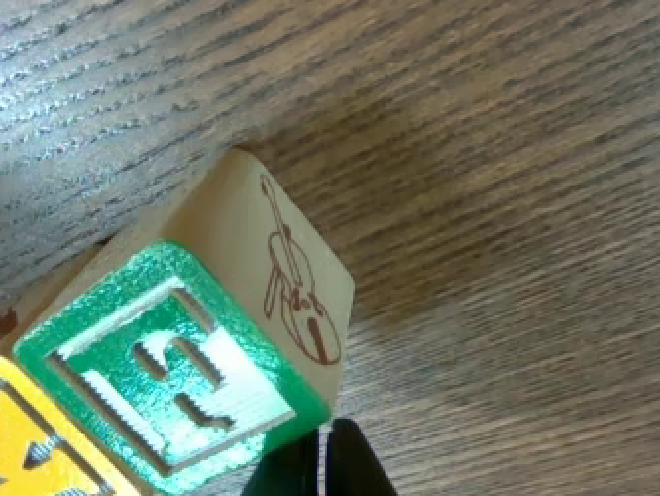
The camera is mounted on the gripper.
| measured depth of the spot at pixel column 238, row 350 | 3.0 in |
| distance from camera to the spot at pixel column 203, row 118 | 3.7 in |
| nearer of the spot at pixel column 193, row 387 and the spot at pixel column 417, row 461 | the spot at pixel column 193, row 387 |
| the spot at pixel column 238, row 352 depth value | 3.0 in |
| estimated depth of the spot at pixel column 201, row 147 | 3.7 in |
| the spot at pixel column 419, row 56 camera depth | 3.3 in |
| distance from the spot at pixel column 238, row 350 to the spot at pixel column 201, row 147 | 1.3 in |
